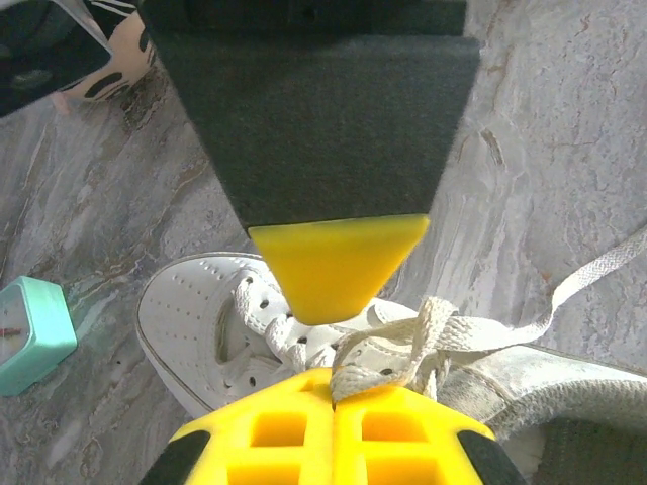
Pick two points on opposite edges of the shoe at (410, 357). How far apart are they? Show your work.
Actual span ≈ 20.5 cm
Endpoints: (148, 357), (572, 357)
Apparent span = 572 − 148 = 424 px
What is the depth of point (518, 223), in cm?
20.4
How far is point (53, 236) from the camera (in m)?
0.323
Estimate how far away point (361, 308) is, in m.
0.096
